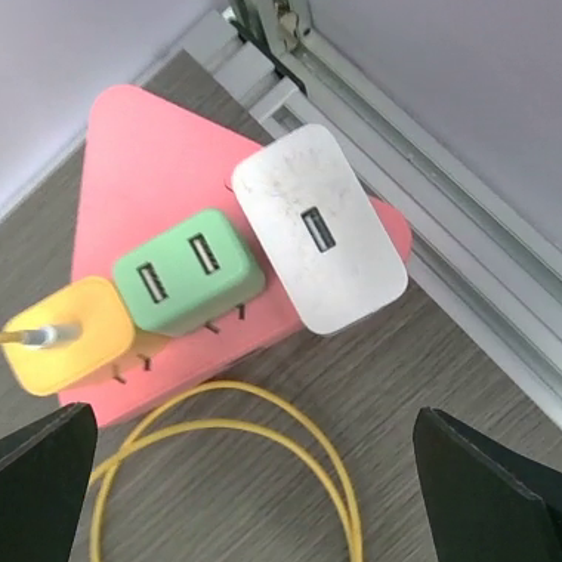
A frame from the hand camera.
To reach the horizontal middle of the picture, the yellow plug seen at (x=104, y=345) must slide right.
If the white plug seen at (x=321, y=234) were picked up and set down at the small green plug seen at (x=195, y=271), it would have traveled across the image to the left.
